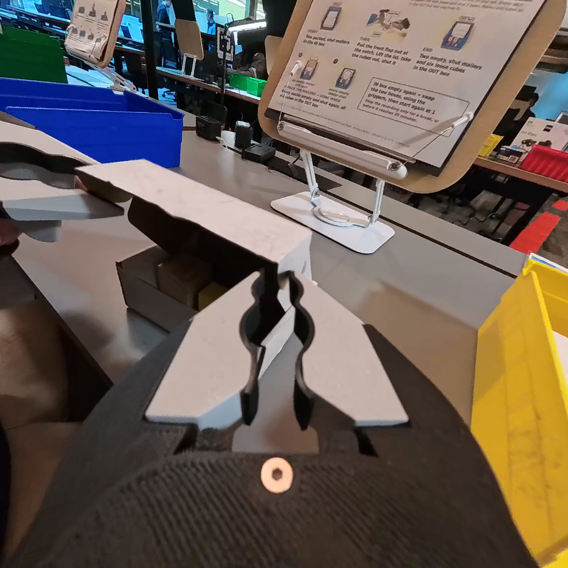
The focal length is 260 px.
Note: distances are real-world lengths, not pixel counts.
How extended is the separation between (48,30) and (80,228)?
543.3 centimetres

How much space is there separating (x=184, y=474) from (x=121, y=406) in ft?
0.09

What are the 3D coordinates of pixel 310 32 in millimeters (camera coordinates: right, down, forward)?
(38, -374, 408)

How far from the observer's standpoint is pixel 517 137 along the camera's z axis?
65.47 inches

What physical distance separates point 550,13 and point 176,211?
442mm

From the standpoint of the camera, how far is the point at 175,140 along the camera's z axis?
0.55m

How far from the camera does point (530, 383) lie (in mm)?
182

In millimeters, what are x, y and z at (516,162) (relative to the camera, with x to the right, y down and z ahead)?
(1311, -677, 1539)

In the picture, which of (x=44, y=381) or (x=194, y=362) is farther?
(x=44, y=381)

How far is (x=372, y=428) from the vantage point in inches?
2.41

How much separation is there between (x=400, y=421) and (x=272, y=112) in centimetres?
48.6

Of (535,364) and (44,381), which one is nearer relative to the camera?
(535,364)

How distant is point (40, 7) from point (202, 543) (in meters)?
7.15

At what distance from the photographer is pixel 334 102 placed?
39.0cm

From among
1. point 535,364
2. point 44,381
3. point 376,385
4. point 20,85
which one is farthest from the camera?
point 20,85

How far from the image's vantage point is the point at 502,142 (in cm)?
176.9

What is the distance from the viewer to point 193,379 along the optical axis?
0.07 metres

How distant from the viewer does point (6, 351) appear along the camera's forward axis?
0.28 meters

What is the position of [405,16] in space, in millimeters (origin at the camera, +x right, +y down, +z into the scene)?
(154, -339, 352)

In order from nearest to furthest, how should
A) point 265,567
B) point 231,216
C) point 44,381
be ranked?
1. point 265,567
2. point 231,216
3. point 44,381

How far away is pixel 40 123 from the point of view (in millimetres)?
370

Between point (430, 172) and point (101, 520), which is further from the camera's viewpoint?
point (430, 172)

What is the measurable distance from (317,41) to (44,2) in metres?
6.82
